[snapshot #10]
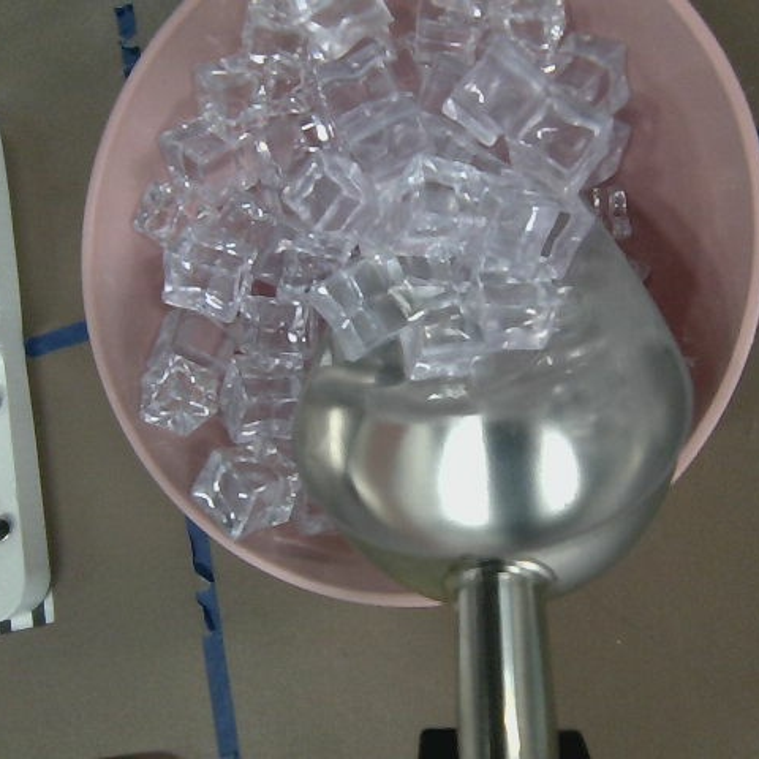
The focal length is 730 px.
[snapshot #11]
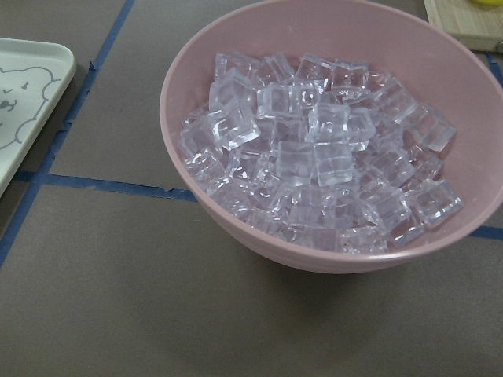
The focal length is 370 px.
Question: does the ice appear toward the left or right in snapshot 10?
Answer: left

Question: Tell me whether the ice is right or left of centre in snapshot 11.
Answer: right

